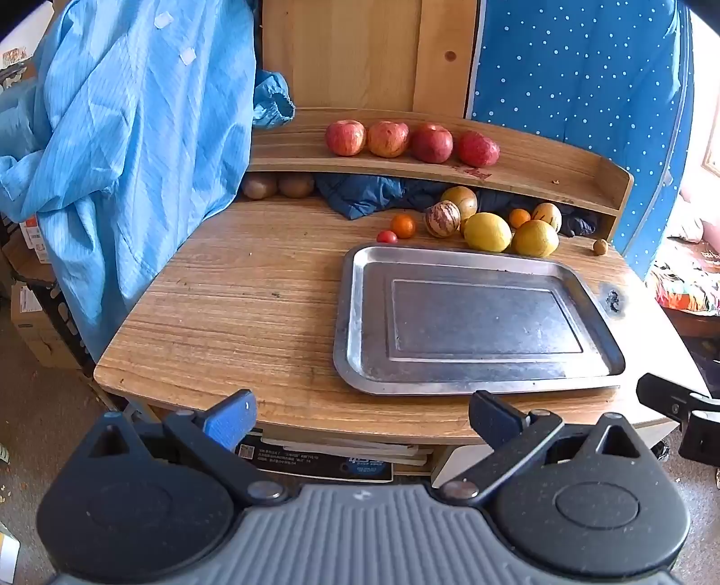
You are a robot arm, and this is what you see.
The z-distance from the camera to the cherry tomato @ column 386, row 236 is 15.6in.
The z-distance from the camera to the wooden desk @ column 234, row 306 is 12.6in.
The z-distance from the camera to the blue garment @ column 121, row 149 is 9.9in.
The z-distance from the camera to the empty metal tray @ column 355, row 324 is 11.9in.
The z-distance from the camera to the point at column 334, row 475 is 13.2in.
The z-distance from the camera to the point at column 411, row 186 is 18.5in.
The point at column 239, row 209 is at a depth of 18.6in.
